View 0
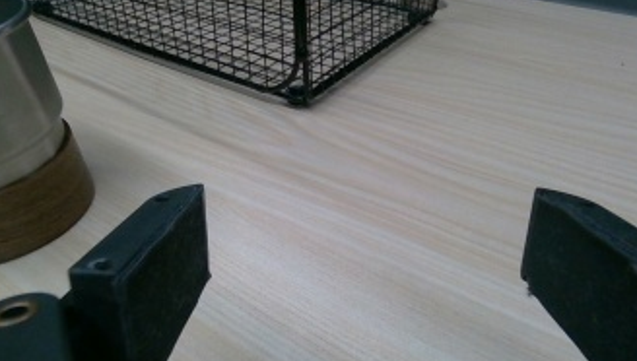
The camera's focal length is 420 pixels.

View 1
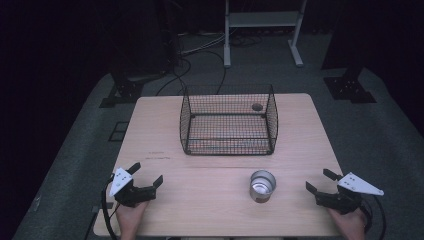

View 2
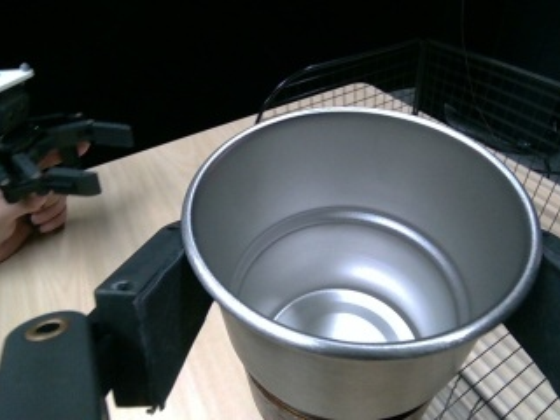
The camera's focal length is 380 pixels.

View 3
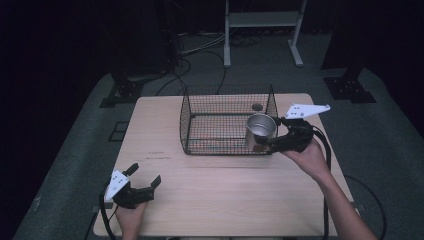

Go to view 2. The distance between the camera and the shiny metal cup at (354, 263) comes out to 5.3 inches.
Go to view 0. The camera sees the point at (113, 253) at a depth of 2.6 inches.
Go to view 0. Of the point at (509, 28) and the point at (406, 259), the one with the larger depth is the point at (509, 28).
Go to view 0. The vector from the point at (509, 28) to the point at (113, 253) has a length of 15.5 inches.
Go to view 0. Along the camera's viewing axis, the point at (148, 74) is 11.6 inches out.
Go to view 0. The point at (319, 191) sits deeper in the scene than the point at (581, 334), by 5.0 inches.
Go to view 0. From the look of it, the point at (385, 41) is 12.6 inches from the camera.
